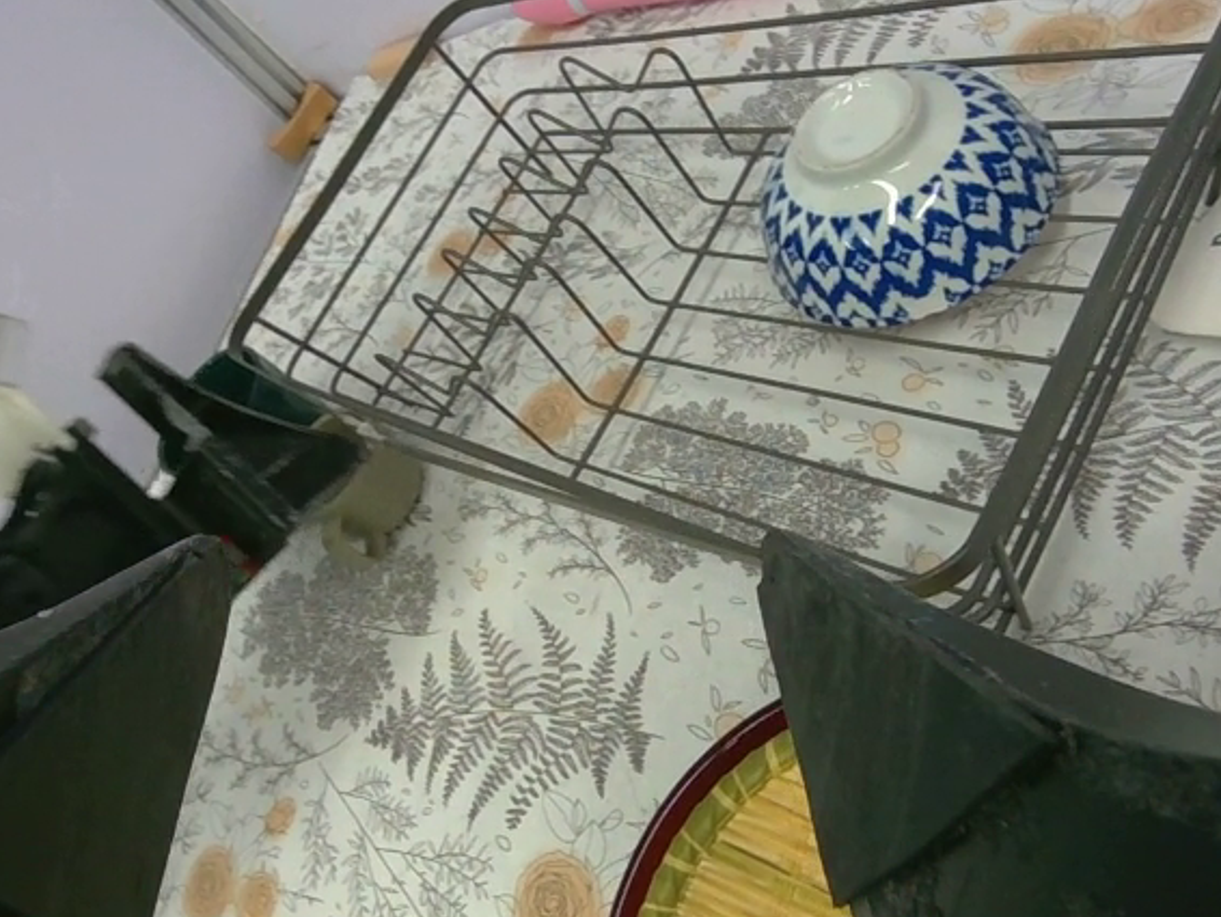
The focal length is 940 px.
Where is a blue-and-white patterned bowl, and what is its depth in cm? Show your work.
Pixel: (909, 195)
Edge pixels: (848, 80), (957, 300)
Apparent size = √((957 - 848)² + (300 - 80)²) = 246 px
Real size ≈ 9.6 cm
Distance from the camera = focal length × real size / apparent size = 940 × 9.6 / 246 = 36.7 cm
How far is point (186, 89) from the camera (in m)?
0.851
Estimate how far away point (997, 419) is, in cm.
34.9
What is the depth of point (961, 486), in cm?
34.5
